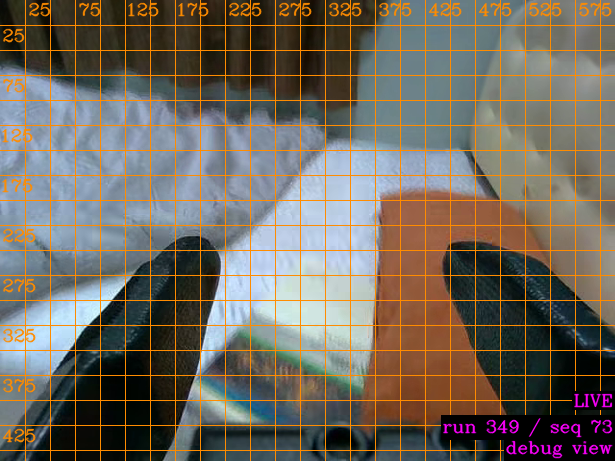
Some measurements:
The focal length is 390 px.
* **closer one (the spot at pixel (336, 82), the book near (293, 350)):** the book near (293, 350)
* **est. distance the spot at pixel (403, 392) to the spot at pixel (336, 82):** 34.8 inches
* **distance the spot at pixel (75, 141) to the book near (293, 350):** 31.7 inches
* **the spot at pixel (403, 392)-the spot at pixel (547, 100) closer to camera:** the spot at pixel (403, 392)
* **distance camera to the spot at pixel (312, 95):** 44.5 inches
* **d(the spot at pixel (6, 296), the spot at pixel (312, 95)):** 35.3 inches
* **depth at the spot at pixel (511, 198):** 28.7 inches
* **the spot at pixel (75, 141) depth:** 36.9 inches
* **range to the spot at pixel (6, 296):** 18.2 inches
